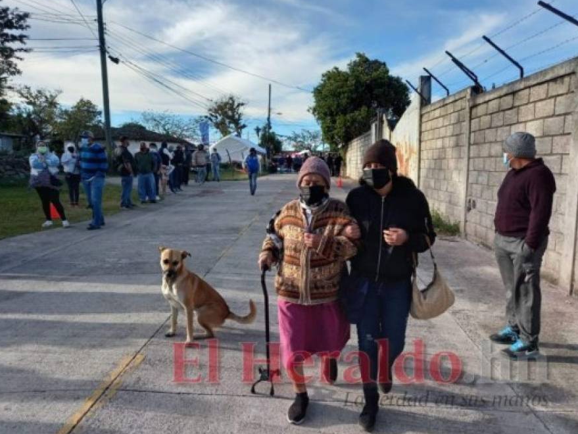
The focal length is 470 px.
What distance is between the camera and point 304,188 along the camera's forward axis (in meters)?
2.74

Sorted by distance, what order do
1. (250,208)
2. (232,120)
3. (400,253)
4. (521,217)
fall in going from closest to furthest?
1. (400,253)
2. (521,217)
3. (250,208)
4. (232,120)

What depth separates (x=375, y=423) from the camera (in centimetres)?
275

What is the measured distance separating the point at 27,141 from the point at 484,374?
167 feet

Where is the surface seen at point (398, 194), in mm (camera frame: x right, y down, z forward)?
(642, -130, 2732)

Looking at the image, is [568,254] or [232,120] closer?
[568,254]

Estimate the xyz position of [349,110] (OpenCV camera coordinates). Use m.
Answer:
(3.83, -6.76, 29.39)

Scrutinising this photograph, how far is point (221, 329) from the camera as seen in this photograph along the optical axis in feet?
13.9

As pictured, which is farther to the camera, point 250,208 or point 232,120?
point 232,120

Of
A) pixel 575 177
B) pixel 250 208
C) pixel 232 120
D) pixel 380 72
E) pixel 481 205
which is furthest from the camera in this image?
pixel 232 120

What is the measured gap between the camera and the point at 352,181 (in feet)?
82.7

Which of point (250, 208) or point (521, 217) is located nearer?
point (521, 217)

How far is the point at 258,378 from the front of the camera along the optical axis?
3.31 m

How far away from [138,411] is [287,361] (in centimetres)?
97

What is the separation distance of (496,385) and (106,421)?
2594mm

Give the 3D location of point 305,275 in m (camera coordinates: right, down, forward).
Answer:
(0.10, 0.34, 2.73)

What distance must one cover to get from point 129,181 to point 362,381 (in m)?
10.6

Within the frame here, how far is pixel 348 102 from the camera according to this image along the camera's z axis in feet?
96.1

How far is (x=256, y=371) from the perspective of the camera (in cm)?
343

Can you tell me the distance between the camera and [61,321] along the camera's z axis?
436cm

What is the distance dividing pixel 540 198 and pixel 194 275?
2783 mm

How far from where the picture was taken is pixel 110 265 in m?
6.40

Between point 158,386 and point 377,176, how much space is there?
2.03 m
